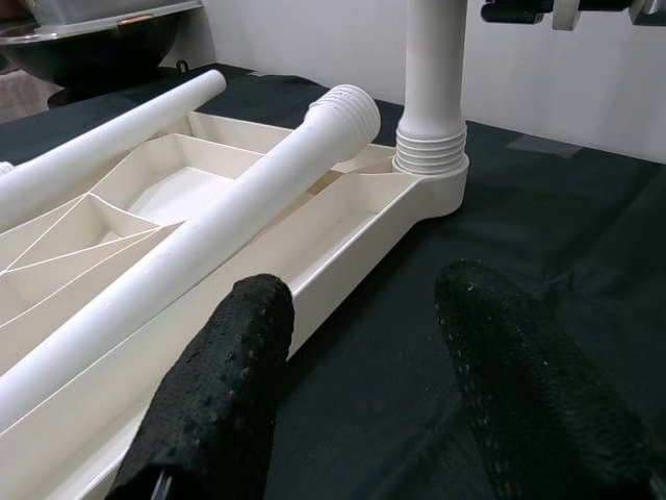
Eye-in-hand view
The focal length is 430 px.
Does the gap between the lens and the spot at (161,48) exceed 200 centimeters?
No.

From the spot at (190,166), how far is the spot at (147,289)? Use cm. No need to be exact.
26 centimeters.

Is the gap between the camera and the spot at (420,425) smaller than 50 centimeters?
Yes.

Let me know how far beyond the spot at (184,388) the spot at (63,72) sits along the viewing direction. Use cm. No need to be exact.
72 centimeters.

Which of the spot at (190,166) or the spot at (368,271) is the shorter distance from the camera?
The spot at (368,271).

